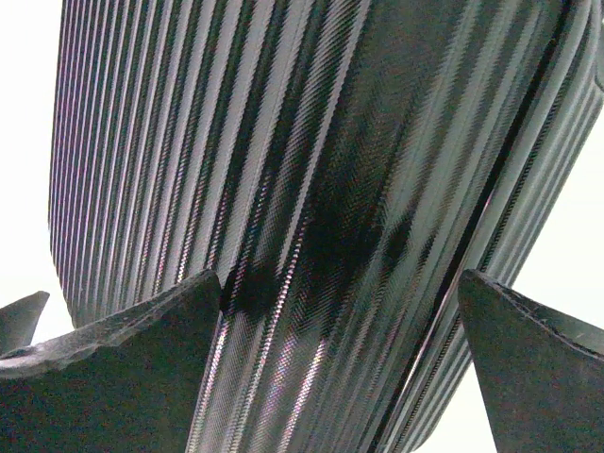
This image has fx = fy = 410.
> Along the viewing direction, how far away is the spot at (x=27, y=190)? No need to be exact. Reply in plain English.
Roughly 82 centimetres from the viewpoint.
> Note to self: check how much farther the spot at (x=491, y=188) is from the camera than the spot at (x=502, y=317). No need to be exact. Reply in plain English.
Something like 3 centimetres.
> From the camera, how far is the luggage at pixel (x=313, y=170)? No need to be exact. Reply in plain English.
12 centimetres from the camera.
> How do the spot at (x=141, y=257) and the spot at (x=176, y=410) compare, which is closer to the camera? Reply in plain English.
The spot at (x=176, y=410) sits closer.
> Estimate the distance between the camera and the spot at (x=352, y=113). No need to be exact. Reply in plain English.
Looks like 11 centimetres.
